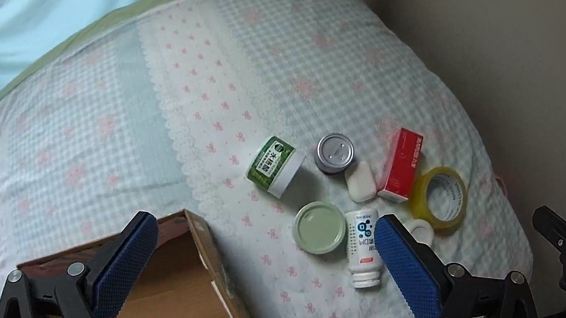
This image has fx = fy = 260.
The camera is separated from the red carton by 0.33 m.
The green-lidded jar @ (x=277, y=162) lies at roughly 0.31 m from the camera.
A gripper closing on the green-lidded jar @ (x=277, y=162) needs an opening of about 0.05 m.
The distance from the camera to the cardboard box @ (x=182, y=317) comes out to 0.29 m.
